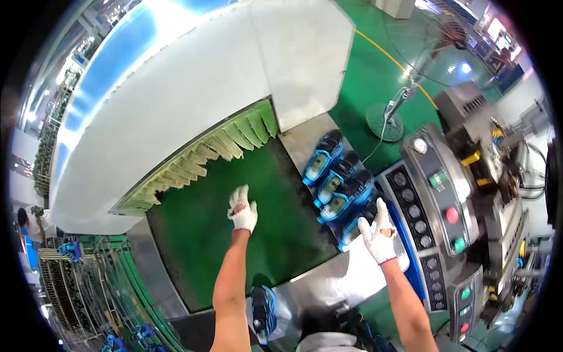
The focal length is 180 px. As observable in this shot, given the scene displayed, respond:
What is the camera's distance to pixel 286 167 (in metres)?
0.709

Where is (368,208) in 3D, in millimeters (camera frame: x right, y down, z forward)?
(284, 84, 568)

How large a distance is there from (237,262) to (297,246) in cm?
28.2

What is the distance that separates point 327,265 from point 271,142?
0.689 metres

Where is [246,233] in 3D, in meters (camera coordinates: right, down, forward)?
(-0.118, 0.148, 0.523)

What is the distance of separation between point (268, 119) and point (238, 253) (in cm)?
44.2

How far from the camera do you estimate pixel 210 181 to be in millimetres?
768

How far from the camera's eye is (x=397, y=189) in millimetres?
691

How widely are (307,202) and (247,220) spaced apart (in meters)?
0.247

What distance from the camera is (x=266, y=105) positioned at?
521 millimetres

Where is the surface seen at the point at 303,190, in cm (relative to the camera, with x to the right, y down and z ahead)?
(7.1, 2.4, 68.8)

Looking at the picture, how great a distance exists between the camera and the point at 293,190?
0.700 metres

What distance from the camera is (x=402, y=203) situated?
684mm

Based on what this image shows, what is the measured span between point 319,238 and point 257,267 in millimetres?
280

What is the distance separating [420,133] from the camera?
1.347 feet

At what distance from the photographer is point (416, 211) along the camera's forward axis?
630 mm

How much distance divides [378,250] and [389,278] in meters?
0.084

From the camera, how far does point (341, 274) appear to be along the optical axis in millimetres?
889
